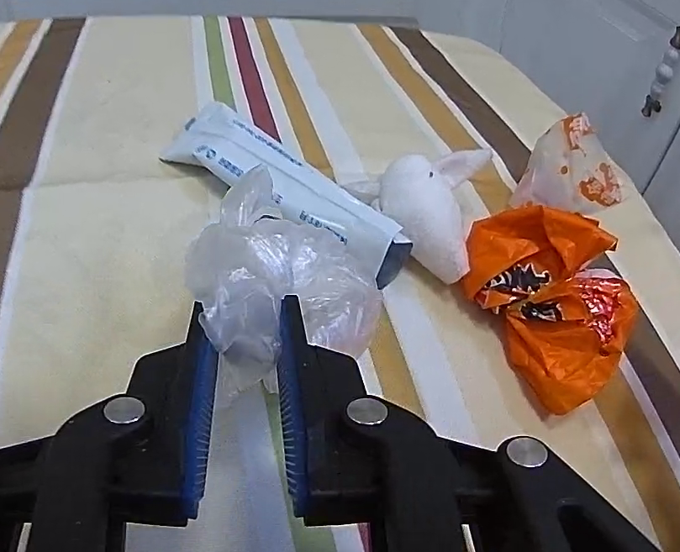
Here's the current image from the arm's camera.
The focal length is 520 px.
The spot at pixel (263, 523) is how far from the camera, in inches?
Approx. 5.6 inches.
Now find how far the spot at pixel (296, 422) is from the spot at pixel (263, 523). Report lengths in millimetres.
Approx. 76 millimetres.
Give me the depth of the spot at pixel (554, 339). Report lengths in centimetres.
Approx. 18.5 centimetres.
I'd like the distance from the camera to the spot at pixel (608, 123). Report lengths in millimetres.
Approx. 601 millimetres.
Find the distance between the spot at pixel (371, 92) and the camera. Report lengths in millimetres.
Approx. 321 millimetres.
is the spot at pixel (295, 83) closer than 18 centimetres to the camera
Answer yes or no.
No.
